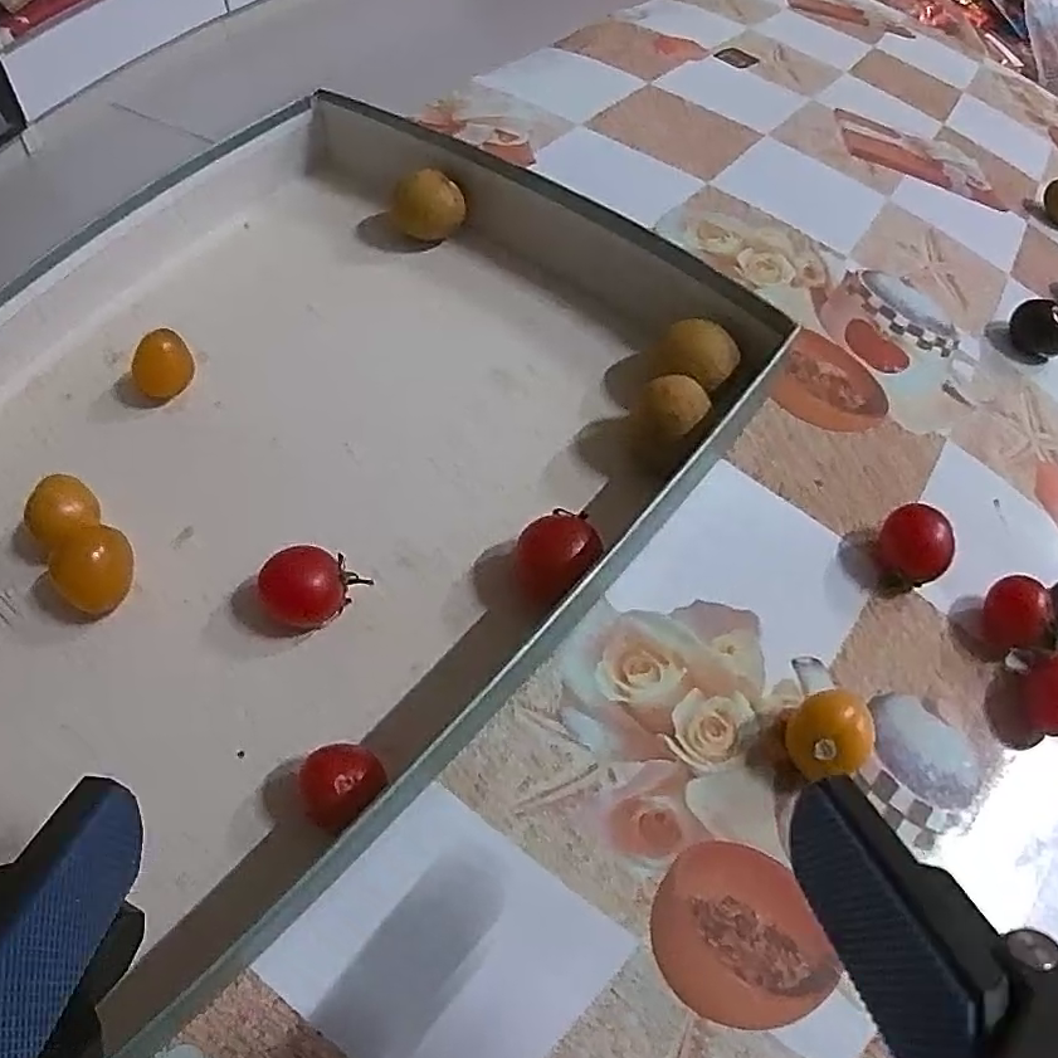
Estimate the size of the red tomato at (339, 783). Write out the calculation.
Actual span ≈ 1.6 cm
Opposite edges: (310, 754), (364, 808)
Apparent span = √((364 − 310)² + (808 − 754)²) = 76 px
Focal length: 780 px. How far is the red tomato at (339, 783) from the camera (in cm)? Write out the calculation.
Depth = focal length × actual span ÷ apparent span = 780 × 1.6 ÷ 76 = 16.4 cm
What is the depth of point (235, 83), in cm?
133.4
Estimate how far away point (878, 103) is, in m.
0.324
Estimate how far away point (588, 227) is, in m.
0.226
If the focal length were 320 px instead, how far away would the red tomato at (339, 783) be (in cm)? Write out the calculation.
Depth = focal length × actual span ÷ apparent span = 320 × 1.6 ÷ 76 = 6.7 cm
